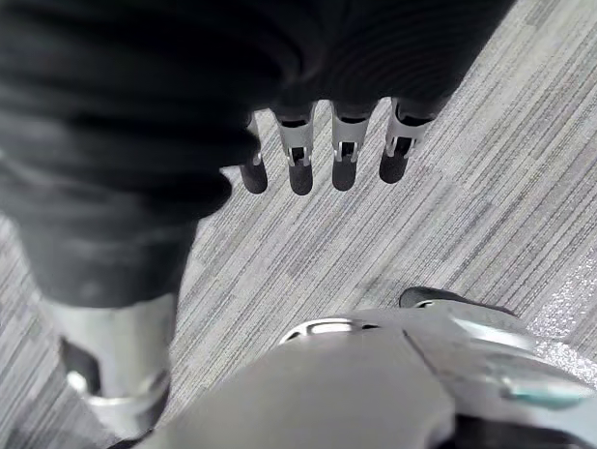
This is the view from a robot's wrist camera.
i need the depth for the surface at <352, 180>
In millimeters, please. 183 millimeters
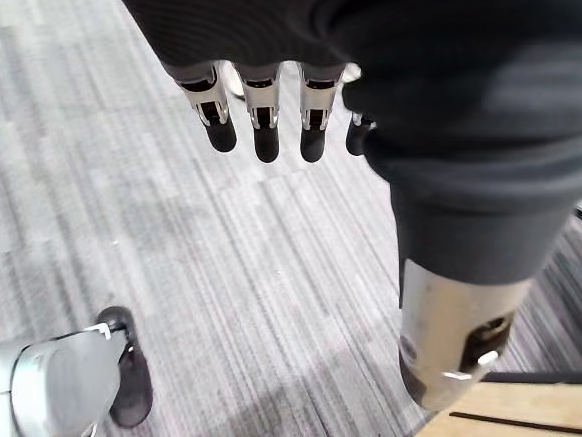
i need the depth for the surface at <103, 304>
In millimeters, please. 518 millimeters
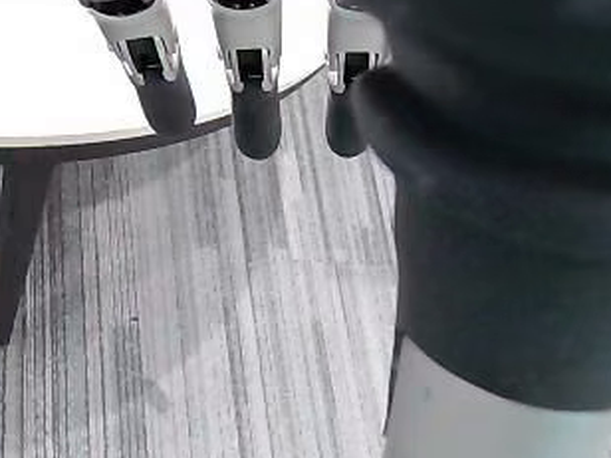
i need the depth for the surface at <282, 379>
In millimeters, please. 706 millimeters
